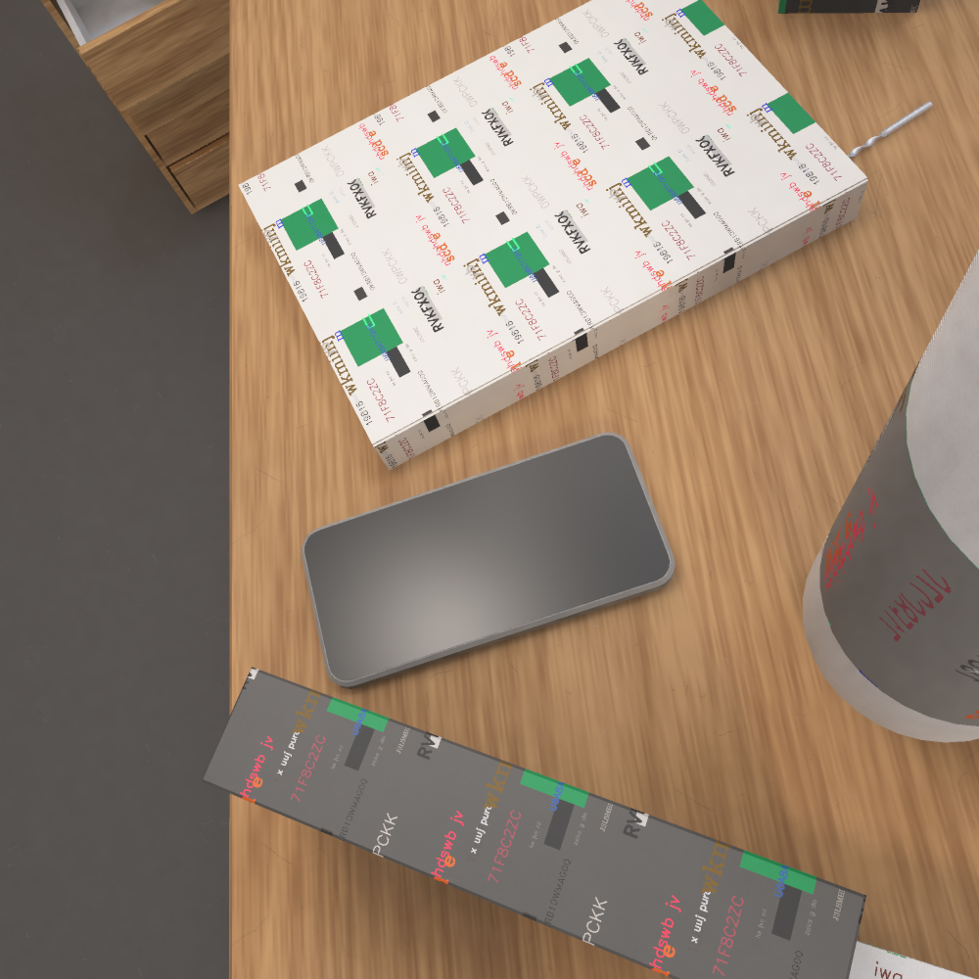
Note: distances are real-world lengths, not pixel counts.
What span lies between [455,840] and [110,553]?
112.9 centimetres

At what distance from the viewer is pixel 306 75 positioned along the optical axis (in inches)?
19.34

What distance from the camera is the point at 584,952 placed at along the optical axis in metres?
0.315

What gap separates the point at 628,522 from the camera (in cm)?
36.1

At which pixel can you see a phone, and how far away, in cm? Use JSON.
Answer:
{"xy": [484, 560], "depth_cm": 36.5}

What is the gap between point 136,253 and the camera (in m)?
1.454

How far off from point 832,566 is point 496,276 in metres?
0.187

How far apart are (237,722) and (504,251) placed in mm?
226

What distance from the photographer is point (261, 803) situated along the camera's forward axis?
0.265 meters

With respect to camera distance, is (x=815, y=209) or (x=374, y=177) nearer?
(x=815, y=209)

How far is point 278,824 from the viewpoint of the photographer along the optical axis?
0.348 meters

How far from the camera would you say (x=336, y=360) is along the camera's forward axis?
0.391 metres

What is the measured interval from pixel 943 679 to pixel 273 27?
46.7cm

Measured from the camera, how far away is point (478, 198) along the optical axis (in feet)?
1.349

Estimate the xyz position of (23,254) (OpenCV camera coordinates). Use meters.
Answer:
(-0.749, -0.379, 1.492)

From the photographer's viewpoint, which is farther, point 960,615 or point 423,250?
point 423,250

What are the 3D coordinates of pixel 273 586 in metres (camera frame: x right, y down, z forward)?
(-0.089, 0.040, 0.384)

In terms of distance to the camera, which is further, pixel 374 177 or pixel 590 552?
pixel 374 177

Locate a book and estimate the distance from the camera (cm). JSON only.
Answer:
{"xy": [543, 211], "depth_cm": 40.3}
